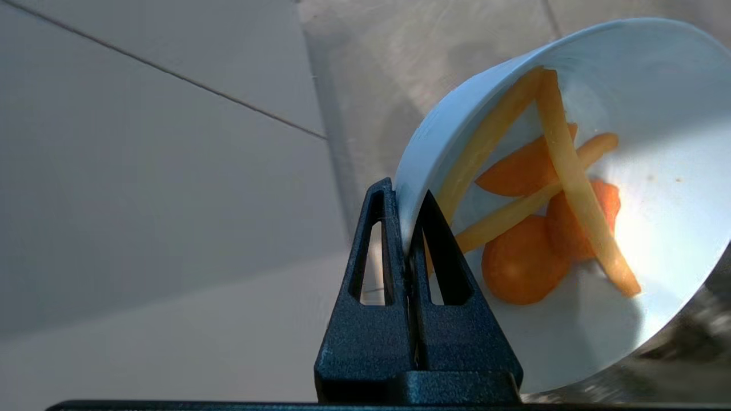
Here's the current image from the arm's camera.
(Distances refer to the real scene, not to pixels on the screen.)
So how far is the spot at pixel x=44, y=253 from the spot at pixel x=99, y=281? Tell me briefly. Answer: Straight line: 3.5 cm.
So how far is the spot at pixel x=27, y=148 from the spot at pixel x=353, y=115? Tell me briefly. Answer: Straight line: 50.0 cm.
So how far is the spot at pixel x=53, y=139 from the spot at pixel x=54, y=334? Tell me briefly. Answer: Straight line: 12.2 cm.
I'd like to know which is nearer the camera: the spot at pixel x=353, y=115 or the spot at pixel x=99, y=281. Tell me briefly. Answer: The spot at pixel x=99, y=281, it seems.
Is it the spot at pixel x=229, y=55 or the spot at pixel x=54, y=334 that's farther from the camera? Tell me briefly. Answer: The spot at pixel x=229, y=55, it's more distant.
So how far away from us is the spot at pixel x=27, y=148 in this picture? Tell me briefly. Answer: Looks like 22.3 cm.
